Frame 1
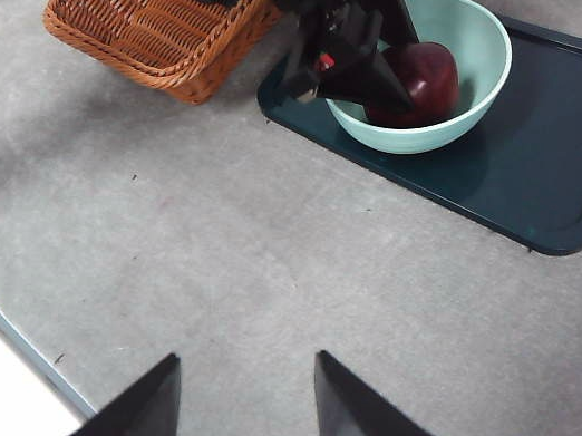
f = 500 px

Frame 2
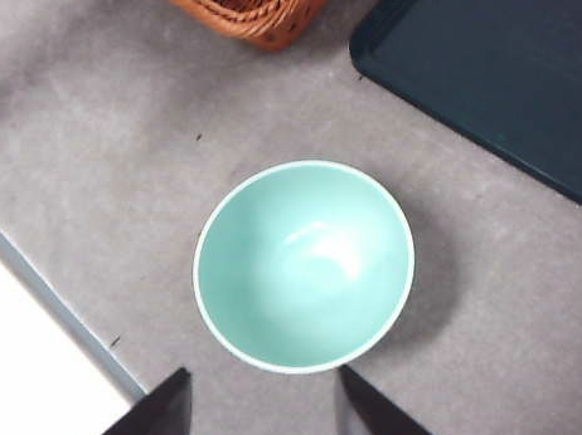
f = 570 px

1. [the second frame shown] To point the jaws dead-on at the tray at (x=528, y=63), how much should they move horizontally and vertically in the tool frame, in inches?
right 6.6 / up 2.0
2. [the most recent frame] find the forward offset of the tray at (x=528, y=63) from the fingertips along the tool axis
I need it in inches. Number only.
10.7
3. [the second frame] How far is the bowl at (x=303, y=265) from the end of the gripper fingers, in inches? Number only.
9.3
